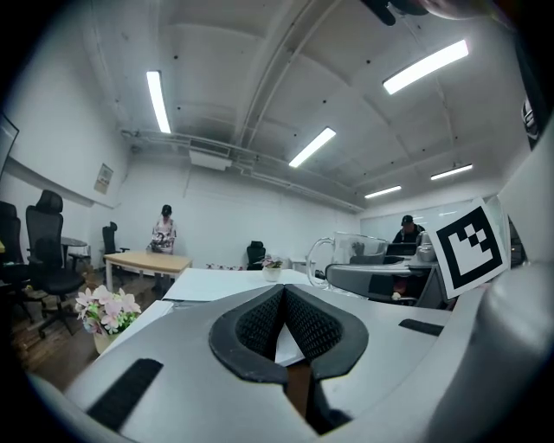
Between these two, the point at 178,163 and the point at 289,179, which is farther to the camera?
the point at 289,179

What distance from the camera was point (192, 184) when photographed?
3.03 m

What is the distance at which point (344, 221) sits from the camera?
546.8cm

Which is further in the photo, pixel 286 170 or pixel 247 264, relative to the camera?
pixel 286 170

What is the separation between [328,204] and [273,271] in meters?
5.20

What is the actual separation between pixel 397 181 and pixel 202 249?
7.23m

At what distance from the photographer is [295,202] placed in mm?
4405

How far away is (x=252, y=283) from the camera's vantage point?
1.240 feet

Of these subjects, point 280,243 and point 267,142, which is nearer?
point 267,142

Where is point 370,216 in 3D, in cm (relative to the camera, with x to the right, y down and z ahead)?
(406.7, -19.2, 520.1)

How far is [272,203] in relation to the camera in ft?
13.16

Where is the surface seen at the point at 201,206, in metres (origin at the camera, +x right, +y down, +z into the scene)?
(-2.045, -0.380, 3.079)

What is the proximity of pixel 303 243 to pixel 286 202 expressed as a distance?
1479mm

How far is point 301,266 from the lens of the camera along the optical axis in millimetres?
3561

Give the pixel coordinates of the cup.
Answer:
(346, 251)

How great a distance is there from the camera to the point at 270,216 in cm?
392.7

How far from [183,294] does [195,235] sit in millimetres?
3325

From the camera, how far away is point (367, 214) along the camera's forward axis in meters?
5.37
